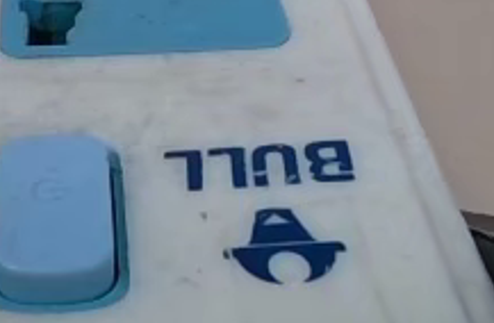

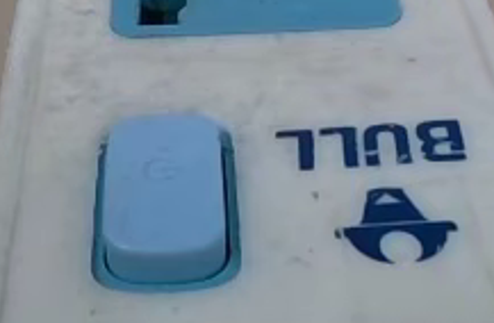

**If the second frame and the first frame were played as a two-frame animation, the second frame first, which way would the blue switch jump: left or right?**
Left.

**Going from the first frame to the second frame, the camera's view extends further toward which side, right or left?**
Left.

